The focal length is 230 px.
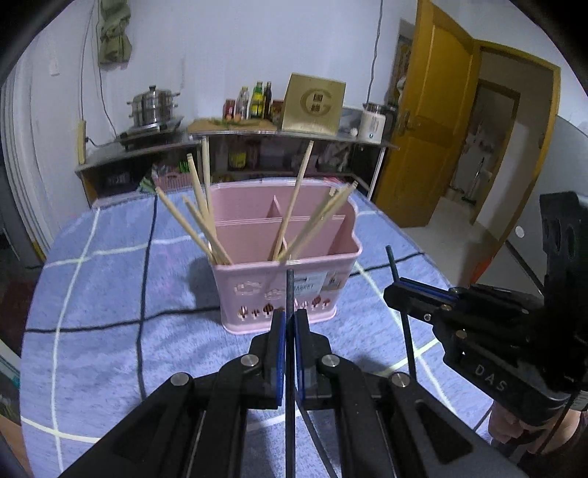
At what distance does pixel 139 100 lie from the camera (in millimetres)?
734

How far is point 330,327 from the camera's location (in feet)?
0.894

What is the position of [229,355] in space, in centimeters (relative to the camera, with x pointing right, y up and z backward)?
(-6.9, -10.8, -22.9)

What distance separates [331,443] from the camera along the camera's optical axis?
16.8 centimetres

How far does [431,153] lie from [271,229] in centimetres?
174.6

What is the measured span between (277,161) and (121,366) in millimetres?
1445

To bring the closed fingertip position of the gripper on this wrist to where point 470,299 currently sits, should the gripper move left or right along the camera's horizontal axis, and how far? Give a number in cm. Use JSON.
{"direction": "right", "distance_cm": 12.7}

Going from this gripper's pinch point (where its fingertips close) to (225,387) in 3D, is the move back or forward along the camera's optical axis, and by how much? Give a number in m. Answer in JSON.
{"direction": "back", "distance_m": 0.064}

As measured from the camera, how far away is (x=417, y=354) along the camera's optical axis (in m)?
0.249

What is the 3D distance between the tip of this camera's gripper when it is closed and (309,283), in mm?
96

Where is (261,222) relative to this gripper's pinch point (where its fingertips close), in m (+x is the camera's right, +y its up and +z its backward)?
(-0.029, 0.069, -0.086)

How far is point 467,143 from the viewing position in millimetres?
2298

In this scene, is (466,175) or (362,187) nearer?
(362,187)

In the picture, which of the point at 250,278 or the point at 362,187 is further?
the point at 362,187

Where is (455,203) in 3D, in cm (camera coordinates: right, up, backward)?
(247.7, 82.0, -269.7)

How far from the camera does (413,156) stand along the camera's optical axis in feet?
4.370

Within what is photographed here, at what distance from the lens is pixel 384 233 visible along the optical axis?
1.451ft

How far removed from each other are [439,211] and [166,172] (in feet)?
9.172

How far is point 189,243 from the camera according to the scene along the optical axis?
1.154 ft

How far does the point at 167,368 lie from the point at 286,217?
20.9 cm

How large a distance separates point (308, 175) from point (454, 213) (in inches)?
89.33

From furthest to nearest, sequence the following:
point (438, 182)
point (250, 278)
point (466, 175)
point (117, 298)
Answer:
point (466, 175), point (438, 182), point (117, 298), point (250, 278)

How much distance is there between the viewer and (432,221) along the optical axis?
81.06 inches

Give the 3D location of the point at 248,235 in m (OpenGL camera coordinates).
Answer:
(-0.043, 0.022, -0.220)

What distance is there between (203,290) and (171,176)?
3.113 feet

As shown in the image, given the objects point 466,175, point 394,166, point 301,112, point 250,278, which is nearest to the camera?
point 250,278

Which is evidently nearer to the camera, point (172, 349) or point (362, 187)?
point (172, 349)
